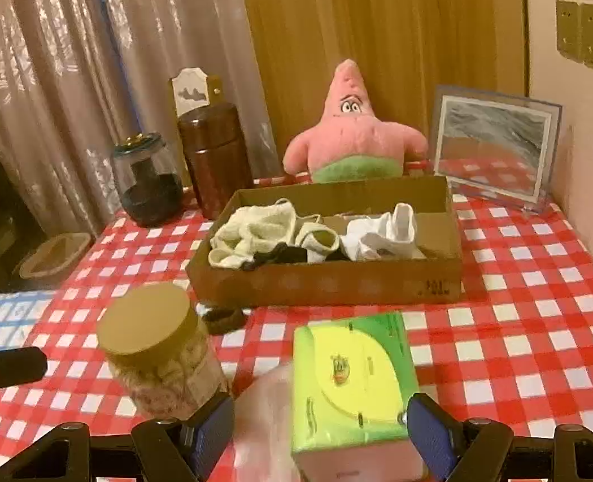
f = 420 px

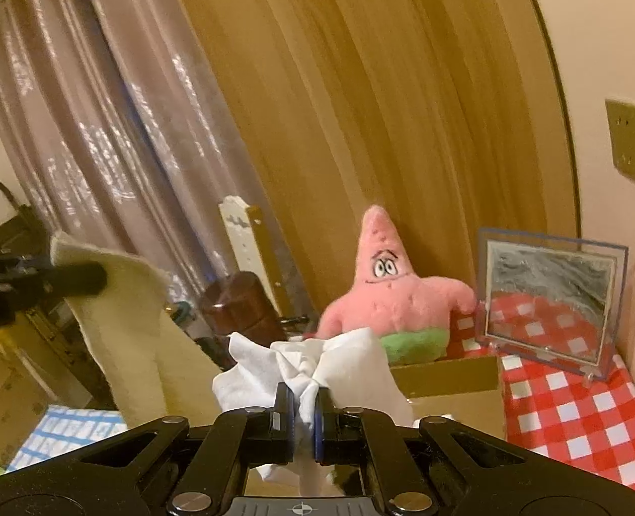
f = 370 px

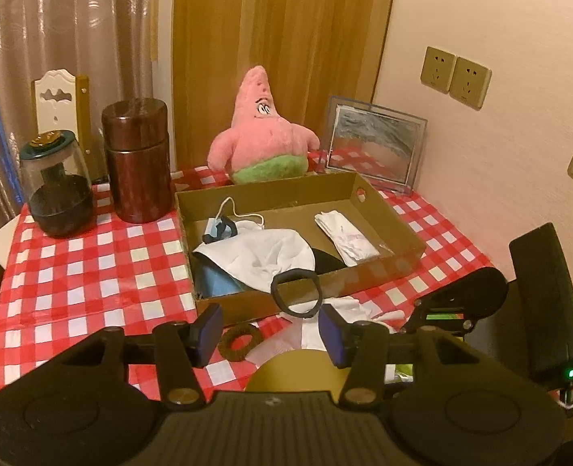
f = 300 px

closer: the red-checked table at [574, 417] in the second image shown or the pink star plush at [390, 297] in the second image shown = the red-checked table
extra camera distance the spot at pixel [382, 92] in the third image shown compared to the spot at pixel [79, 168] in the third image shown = 0.28 meters
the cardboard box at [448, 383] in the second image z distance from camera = 0.46 meters
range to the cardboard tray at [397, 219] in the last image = 0.47 meters
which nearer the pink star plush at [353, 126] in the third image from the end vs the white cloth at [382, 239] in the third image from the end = the white cloth
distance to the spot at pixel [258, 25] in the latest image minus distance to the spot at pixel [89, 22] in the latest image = -0.34 meters
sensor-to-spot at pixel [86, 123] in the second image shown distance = 1.51 meters
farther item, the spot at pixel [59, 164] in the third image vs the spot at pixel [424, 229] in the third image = the spot at pixel [424, 229] in the third image
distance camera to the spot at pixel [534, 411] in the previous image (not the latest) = 0.39 meters
